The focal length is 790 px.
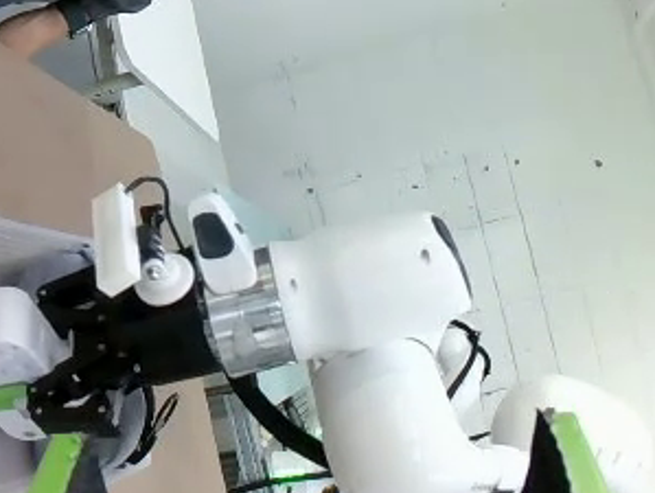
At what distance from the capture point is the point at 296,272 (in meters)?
0.528

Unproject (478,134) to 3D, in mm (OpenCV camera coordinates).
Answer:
(722, -522, 3700)

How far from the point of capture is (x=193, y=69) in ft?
5.346

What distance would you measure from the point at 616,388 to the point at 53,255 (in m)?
3.344

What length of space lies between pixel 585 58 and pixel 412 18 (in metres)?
0.872

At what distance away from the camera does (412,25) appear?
3.666 metres

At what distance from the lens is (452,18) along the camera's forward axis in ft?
11.986

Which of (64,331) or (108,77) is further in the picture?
(108,77)

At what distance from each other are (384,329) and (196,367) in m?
0.132

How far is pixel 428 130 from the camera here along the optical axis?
3734mm

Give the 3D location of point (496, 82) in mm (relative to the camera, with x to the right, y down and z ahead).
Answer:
(817, -778, 3702)

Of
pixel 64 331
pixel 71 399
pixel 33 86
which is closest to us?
pixel 71 399

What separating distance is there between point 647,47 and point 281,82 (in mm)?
1809

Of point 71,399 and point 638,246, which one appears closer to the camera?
point 71,399

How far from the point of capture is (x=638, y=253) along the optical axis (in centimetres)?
355.6

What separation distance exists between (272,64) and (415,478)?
3.435 meters

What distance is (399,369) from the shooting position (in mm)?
562

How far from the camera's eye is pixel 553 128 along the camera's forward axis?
3.652 meters

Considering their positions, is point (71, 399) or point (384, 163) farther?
point (384, 163)

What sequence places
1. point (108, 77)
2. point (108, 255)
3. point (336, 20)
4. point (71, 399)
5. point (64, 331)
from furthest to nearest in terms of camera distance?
point (336, 20) > point (108, 77) > point (64, 331) > point (71, 399) > point (108, 255)

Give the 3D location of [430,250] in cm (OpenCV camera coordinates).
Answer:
(6.8, 0.3, 52.3)

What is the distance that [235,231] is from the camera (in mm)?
524

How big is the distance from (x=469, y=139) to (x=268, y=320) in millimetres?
3303
